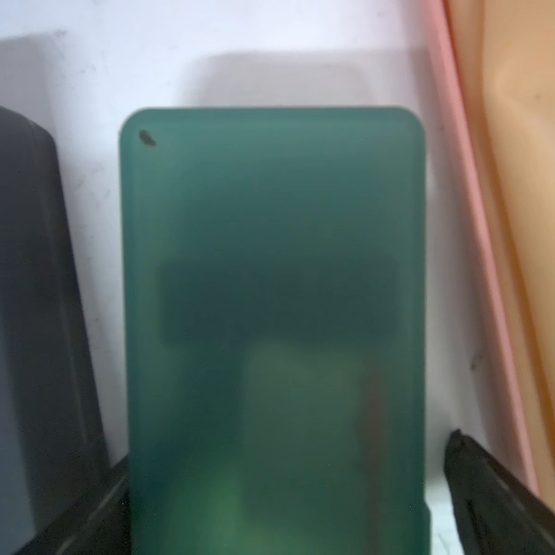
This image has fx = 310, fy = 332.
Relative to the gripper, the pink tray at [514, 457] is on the right.
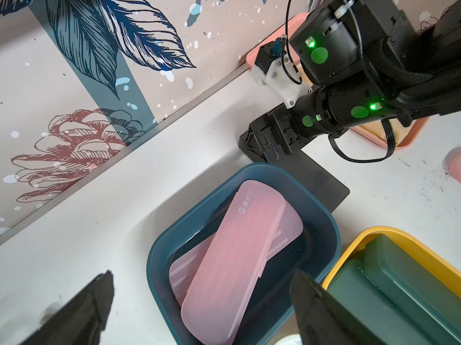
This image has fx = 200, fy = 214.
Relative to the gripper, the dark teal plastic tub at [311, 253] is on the right.
